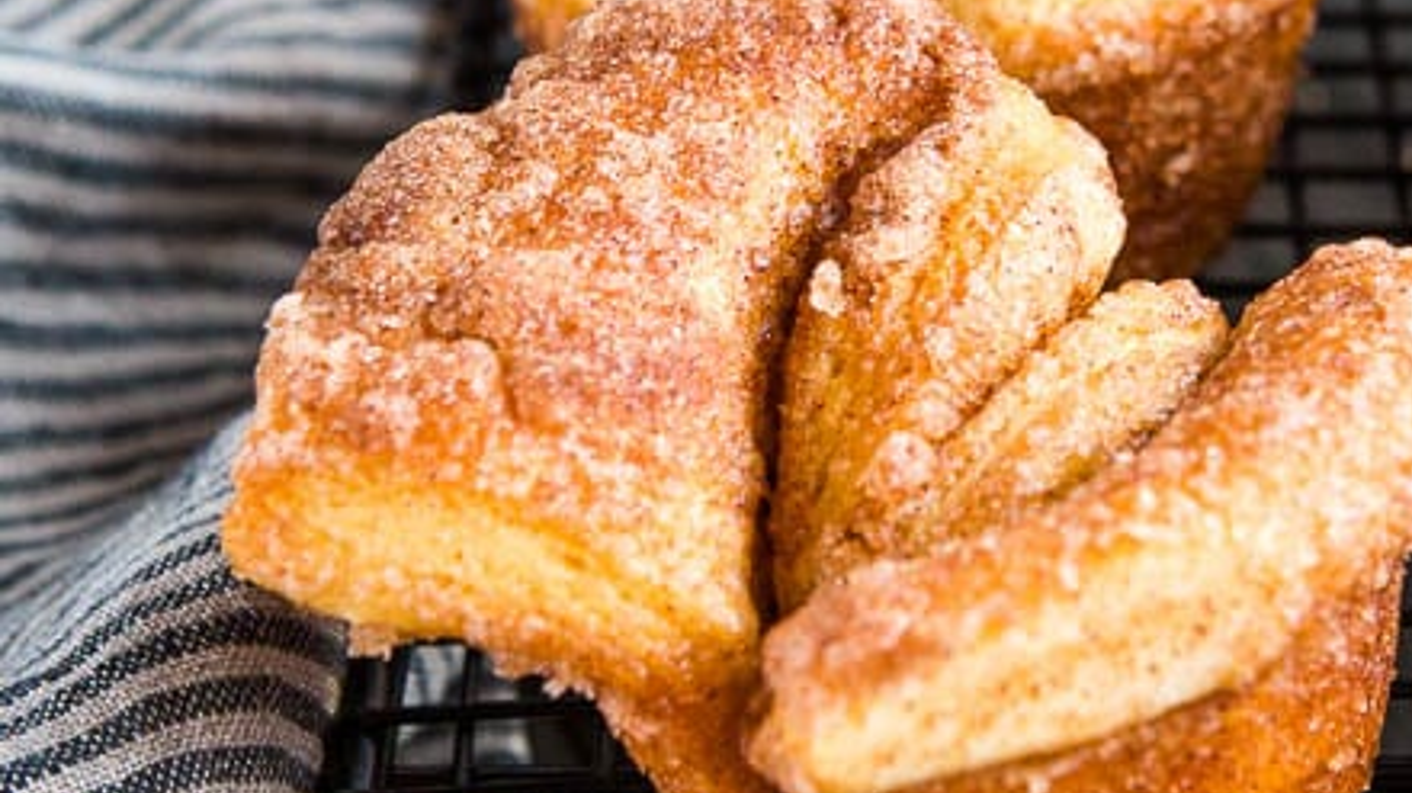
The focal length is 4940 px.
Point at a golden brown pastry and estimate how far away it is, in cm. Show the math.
Pixel: (884, 473)
Edge pixels: (316, 258), (1384, 669)
Span in the image = √((1384 - 316)² + (669 - 258)²) = 1144 px
Real span ≈ 9.0 cm
Distance = focal length · real span / span in the image = 4940 · 9.0 / 1144 = 38.9 cm
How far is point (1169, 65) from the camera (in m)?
0.432
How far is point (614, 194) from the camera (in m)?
0.398
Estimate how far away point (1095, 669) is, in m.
0.374
